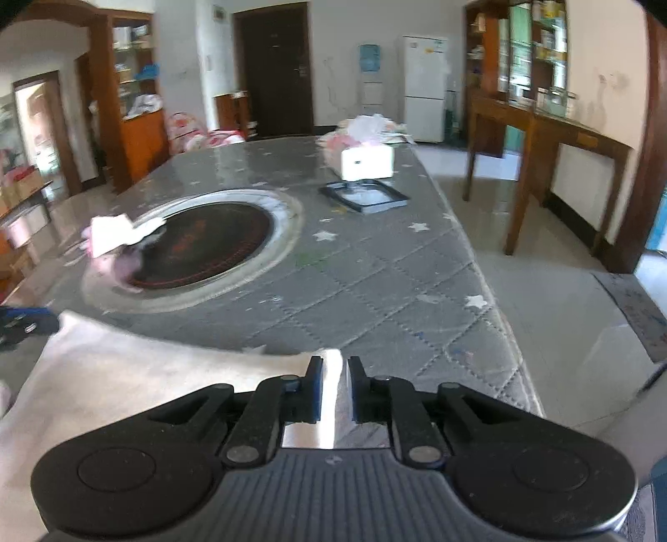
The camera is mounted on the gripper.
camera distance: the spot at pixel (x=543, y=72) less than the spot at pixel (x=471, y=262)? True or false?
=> false
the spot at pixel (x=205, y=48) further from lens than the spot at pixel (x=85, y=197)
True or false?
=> false
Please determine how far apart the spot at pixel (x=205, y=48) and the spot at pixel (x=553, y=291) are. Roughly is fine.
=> roughly 13 feet
